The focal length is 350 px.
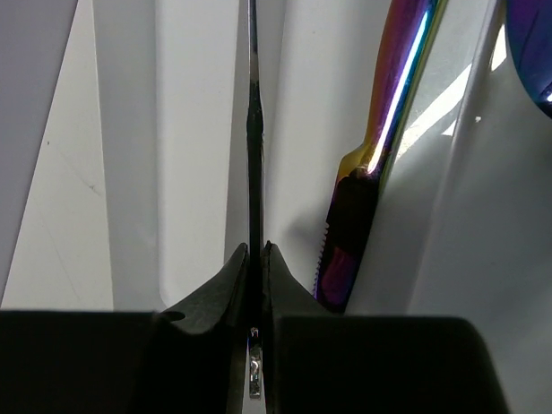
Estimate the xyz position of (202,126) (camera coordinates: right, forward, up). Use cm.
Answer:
(-3.9, 18.7, 4.3)

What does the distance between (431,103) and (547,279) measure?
73 millimetres

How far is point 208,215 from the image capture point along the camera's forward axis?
0.656 feet

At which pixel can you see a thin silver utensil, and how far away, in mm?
(254, 128), 156 mm

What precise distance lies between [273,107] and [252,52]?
0.080ft

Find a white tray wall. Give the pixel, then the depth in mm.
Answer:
(453, 191), 128 mm

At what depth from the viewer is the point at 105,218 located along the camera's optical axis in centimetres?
25.8

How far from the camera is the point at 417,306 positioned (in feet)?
0.475

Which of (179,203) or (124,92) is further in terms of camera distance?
(179,203)

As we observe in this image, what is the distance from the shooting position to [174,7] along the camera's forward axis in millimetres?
177

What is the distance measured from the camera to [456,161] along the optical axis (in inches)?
4.92

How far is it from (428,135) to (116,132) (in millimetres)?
150

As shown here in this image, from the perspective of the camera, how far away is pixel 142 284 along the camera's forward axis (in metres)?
0.226

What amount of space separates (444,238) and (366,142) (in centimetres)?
4.8

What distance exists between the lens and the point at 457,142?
12.3 centimetres

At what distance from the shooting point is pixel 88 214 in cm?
26.8

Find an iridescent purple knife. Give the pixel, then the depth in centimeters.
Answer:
(391,110), 13.0 centimeters

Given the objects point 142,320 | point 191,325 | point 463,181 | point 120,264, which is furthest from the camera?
point 120,264

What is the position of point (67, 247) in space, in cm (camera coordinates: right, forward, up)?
(-18.0, 29.8, -3.5)

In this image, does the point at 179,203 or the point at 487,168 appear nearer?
the point at 487,168
